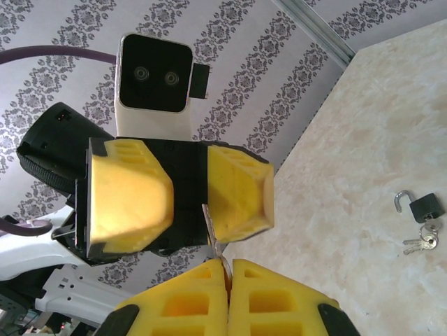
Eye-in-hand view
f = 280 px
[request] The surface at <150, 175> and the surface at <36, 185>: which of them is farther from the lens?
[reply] The surface at <36, 185>.
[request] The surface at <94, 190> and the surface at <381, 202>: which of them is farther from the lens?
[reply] The surface at <381, 202>.
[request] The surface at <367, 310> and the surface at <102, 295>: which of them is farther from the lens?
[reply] The surface at <102, 295>.
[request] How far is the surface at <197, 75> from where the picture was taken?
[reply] Approximately 7.0 inches.
